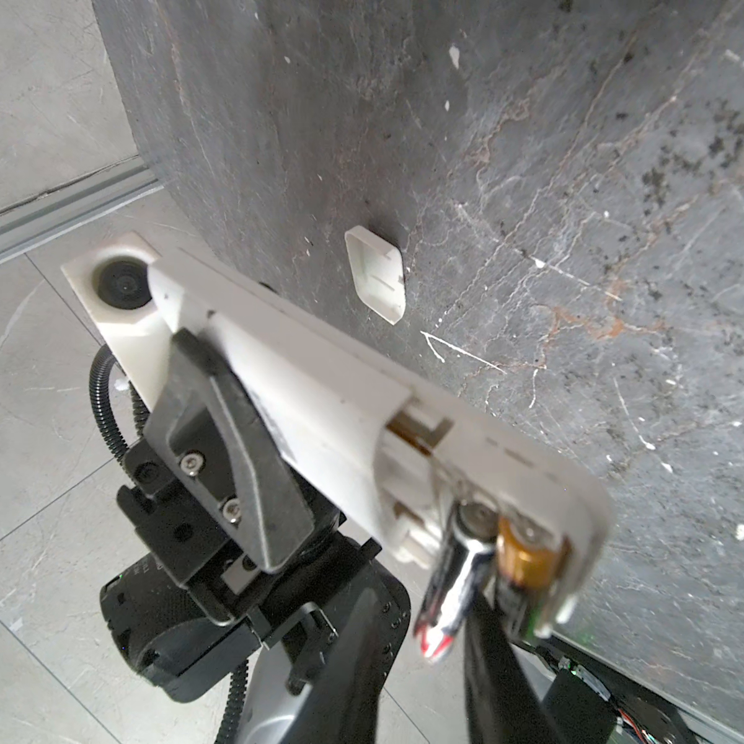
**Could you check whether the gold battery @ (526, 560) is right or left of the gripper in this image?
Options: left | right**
right

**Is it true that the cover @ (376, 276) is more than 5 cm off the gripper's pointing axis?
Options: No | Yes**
No

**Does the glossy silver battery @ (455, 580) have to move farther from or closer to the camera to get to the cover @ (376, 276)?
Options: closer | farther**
farther

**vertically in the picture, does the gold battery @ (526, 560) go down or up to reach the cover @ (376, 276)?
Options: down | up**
up

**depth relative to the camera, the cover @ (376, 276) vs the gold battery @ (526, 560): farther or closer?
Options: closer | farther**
farther

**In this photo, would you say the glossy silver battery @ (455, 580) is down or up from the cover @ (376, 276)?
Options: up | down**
down

